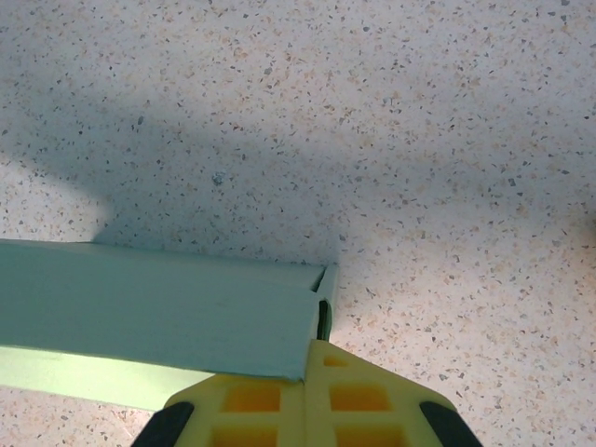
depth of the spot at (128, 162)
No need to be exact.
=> 23cm
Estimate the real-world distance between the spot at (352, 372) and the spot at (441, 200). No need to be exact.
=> 15cm
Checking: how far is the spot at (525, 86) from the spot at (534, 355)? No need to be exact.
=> 15cm
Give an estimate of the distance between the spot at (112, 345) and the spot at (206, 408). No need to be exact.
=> 3cm
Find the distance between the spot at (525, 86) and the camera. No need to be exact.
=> 20cm
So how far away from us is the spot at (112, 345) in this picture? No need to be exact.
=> 8cm
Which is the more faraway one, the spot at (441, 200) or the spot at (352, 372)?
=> the spot at (441, 200)
